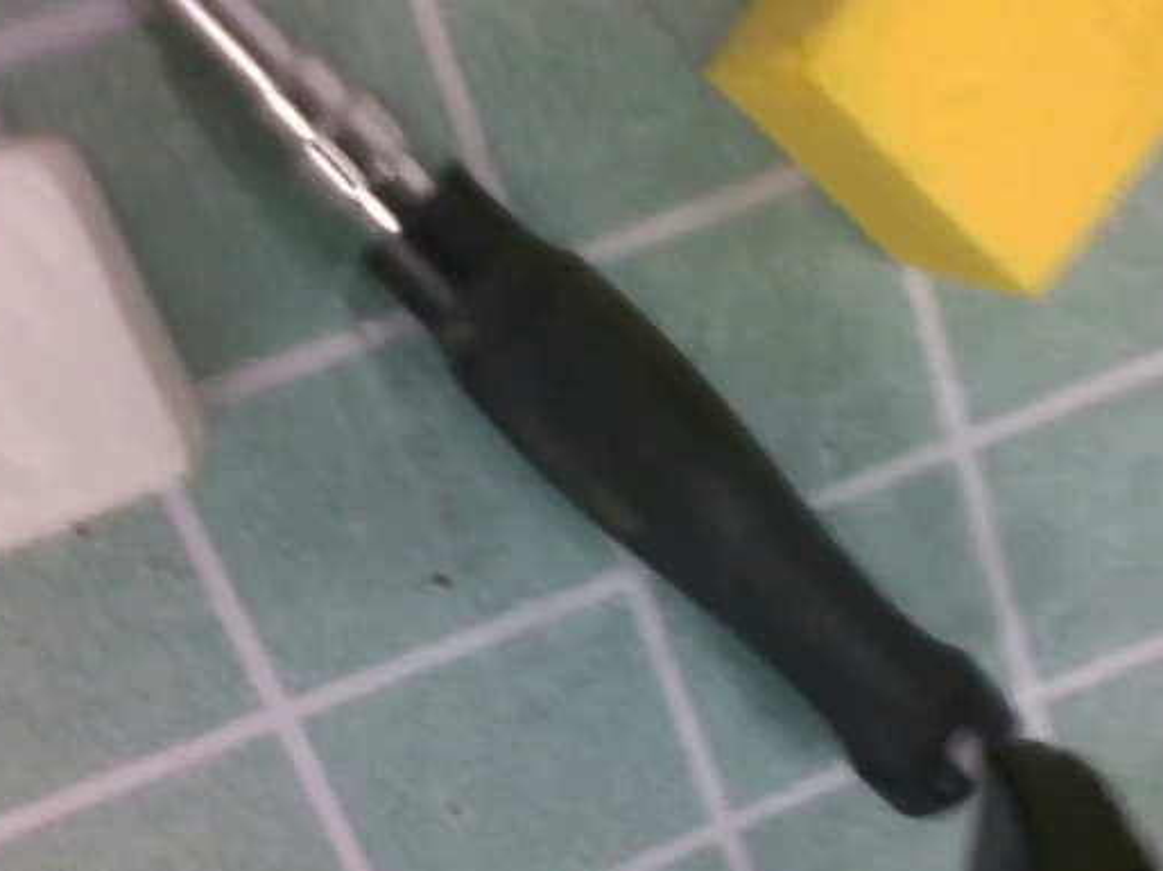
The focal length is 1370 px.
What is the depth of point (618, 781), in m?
0.20
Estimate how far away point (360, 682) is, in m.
0.18
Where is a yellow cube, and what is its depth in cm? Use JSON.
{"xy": [974, 114], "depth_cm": 15.0}
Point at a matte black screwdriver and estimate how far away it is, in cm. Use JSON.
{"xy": [682, 487], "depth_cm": 16.6}
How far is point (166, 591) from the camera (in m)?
0.17
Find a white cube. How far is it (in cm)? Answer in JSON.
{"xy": [32, 340], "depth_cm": 13.2}
